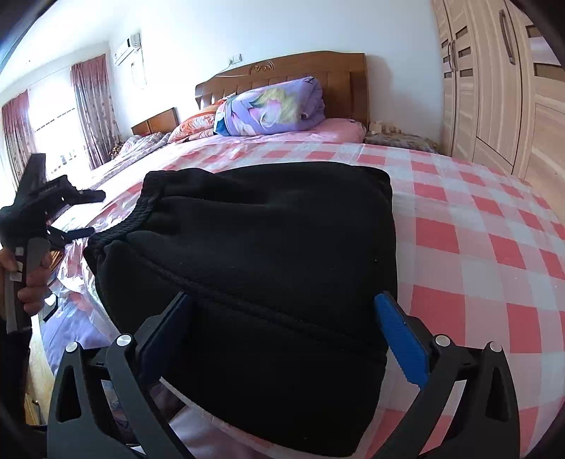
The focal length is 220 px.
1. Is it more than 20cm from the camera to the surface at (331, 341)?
Nope.
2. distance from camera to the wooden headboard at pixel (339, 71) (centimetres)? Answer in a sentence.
The distance from the camera to the wooden headboard at pixel (339, 71) is 126.4cm.
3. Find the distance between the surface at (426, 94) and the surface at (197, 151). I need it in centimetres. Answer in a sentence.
distance from the surface at (426, 94) to the surface at (197, 151) is roughly 167.4cm
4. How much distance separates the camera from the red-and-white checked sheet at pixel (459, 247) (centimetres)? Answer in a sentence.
The distance between the lens and the red-and-white checked sheet at pixel (459, 247) is 18.9cm.
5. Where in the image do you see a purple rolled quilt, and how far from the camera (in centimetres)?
(272, 106), 112.9cm
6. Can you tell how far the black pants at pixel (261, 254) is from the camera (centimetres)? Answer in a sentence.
From where the picture was taken, the black pants at pixel (261, 254) is about 15.1cm away.
